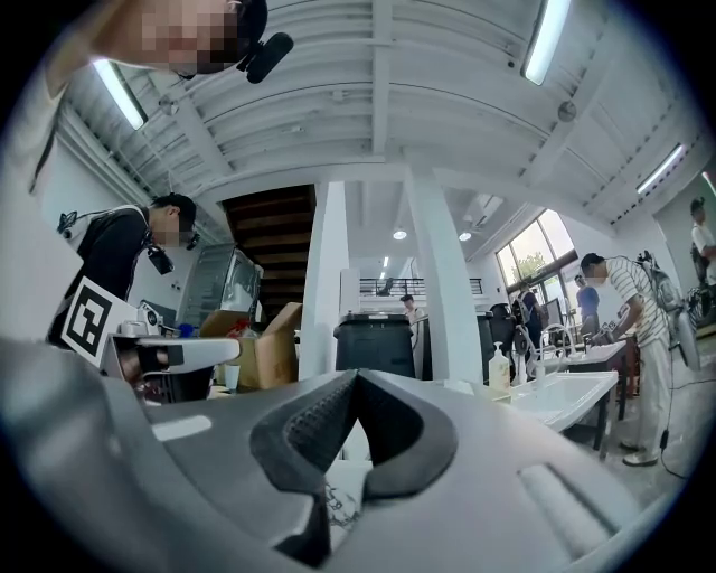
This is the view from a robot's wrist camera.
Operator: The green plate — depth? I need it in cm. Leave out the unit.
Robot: not in frame
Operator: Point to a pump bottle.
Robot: (499, 370)
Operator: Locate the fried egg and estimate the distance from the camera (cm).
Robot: not visible
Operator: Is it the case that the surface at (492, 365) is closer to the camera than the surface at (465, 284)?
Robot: yes
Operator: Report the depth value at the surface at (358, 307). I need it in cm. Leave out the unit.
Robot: 228.5
